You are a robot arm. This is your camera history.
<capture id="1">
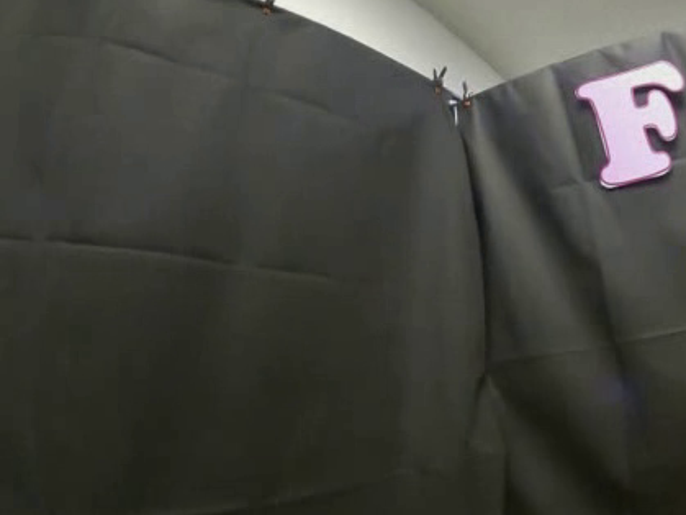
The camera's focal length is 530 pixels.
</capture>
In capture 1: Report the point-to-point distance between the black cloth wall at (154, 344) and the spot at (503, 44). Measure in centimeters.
325 cm
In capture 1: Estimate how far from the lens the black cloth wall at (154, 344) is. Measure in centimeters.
98 cm
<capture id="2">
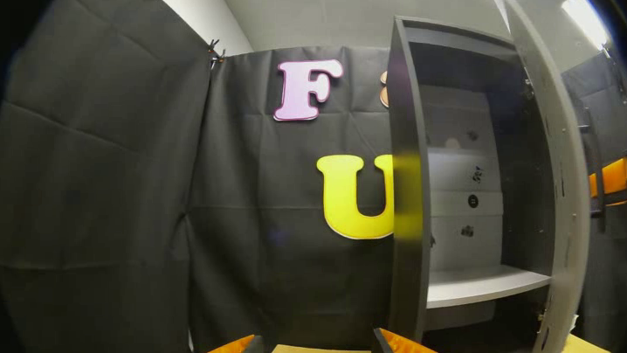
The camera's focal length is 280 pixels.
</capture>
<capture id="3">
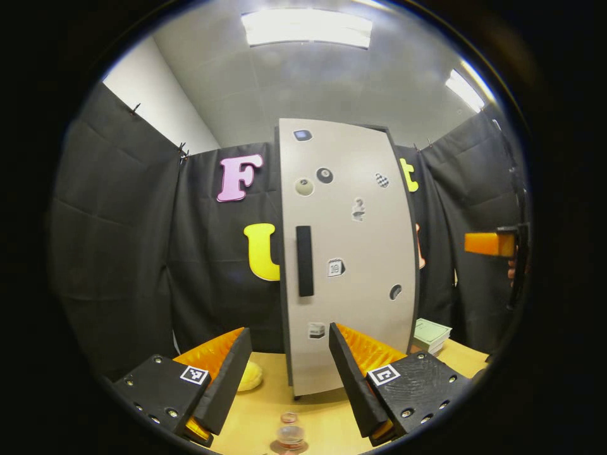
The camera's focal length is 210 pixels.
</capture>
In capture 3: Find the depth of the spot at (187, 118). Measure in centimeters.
206 cm
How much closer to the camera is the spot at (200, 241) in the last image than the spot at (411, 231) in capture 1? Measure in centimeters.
40 cm
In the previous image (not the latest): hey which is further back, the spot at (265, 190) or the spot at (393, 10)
the spot at (393, 10)
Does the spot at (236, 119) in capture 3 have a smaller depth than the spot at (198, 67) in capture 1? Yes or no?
no
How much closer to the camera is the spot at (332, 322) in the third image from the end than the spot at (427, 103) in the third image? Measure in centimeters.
69 cm
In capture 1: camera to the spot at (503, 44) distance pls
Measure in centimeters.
321 cm
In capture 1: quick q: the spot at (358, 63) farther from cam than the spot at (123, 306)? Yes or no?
yes
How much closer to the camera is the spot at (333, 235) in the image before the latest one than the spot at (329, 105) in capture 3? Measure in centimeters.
139 cm
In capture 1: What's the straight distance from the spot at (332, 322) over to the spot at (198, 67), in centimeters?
81 cm
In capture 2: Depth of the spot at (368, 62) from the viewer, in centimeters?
123 cm
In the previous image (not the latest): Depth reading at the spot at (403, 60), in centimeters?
59 cm
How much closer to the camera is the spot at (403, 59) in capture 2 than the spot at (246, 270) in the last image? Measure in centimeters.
42 cm
